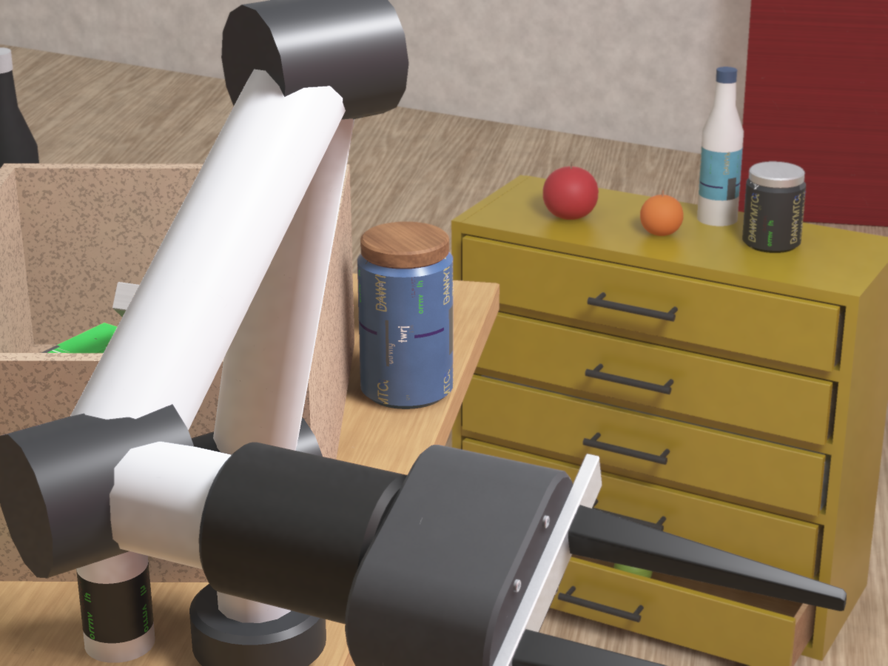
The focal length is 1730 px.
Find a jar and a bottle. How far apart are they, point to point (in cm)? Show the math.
Jar: pixel (405, 314), depth: about 140.5 cm
Bottle: pixel (117, 607), depth: about 110.2 cm
Offset across the image: about 25.9 cm
Depth offset = 140.5 - 110.2 = 30.3 cm
Straight-line distance = sqrt(offset across the image^2 + depth offset^2) = sqrt(25.9^2 + 30.3^2) = 39.9 cm
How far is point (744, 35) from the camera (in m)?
4.557
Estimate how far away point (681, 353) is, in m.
2.489
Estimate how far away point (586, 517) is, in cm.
72.1
